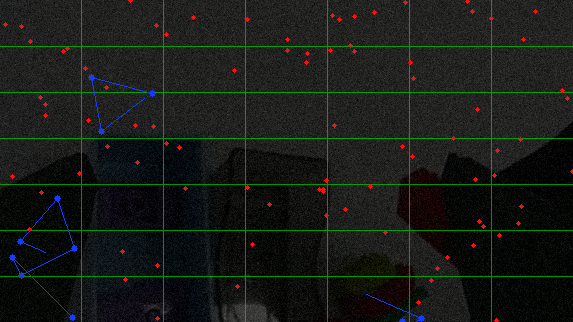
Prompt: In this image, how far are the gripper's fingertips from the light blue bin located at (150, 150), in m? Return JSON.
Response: {"result_m": 0.305}

